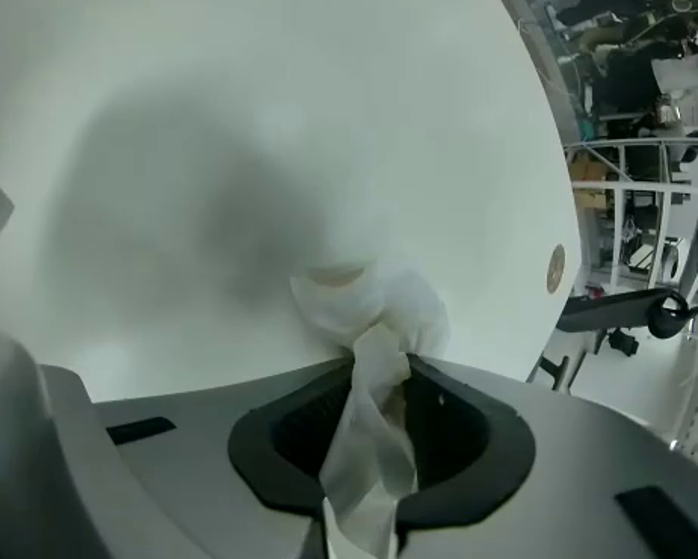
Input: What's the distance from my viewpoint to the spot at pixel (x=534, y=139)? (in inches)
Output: About 5.2 inches
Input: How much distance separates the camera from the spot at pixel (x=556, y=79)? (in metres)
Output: About 0.884 metres
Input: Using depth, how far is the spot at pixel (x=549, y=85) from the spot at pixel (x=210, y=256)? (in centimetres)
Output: About 228.1 centimetres
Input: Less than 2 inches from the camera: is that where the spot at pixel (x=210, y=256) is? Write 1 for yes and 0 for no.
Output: 0
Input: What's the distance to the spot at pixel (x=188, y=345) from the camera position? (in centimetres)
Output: About 8.3 centimetres
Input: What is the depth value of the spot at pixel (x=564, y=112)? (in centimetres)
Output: About 105.2 centimetres
